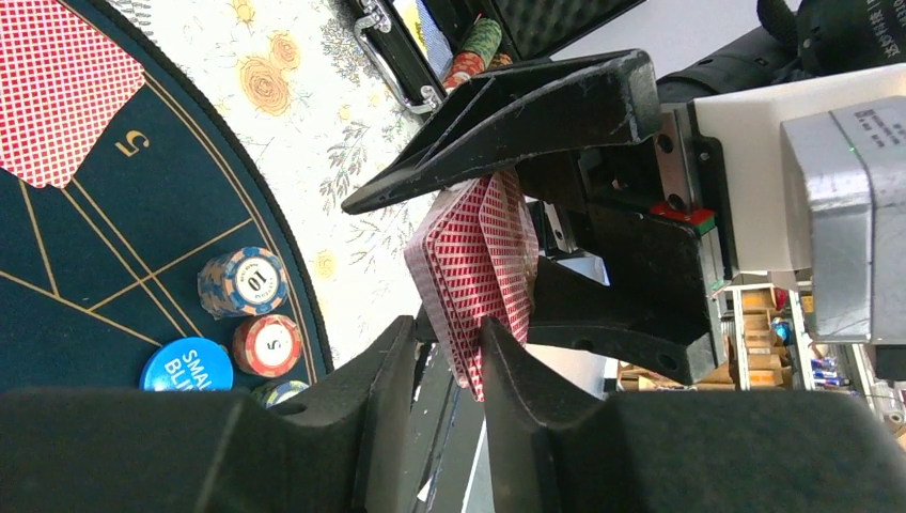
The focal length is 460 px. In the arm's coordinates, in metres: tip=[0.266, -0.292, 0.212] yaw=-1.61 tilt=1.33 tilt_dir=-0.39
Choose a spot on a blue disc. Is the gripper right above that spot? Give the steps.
Blue disc: at (190, 368)
Where the gripper would land: (448, 319)
Offset right in the picture: about 0.011 m (measured parallel to the ground, though from here the point appears left of the landing spot)
Offset up in the picture: about -0.011 m
Picture right, in the arm's axes = (cos(yaw), sin(yaw)) = (cos(-1.61), sin(-1.61)) = (-0.039, -0.999)
Picture up, in the arm's axes = (-sin(yaw), cos(yaw)) = (0.999, -0.039)
Move = offset right * picture right + offset up * picture up = 0.011 * (-0.039, -0.999) + (-0.011) * (0.999, -0.039) = (-0.011, -0.011) m
Target = tip + move = (0.266, -0.292) + (-0.011, -0.011) = (0.255, -0.303) m
Distance to move = sqrt((-0.011)^2 + (-0.011)^2) = 0.016 m
Lined up (within 0.02 m)? 0.016 < 0.02, so yes
